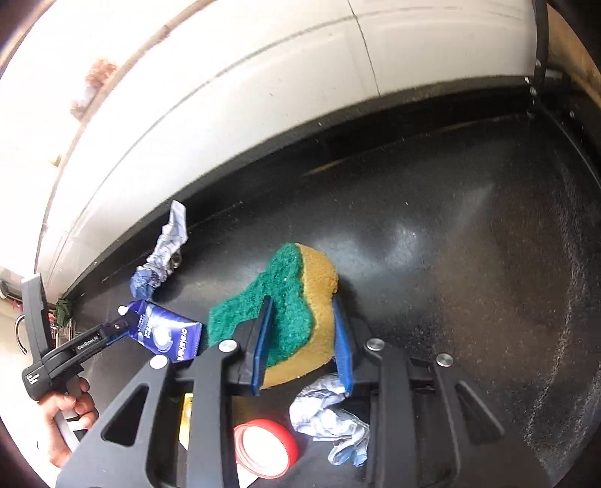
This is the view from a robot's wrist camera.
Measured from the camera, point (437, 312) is 130 millimetres away.
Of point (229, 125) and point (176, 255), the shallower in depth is point (229, 125).
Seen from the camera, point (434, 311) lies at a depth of 131 millimetres.
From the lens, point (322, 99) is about 167 millimetres away.
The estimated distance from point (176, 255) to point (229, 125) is 160 millimetres.
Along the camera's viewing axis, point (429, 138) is 178 millimetres out.
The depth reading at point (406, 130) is 182 millimetres.
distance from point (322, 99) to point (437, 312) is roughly 186 millimetres
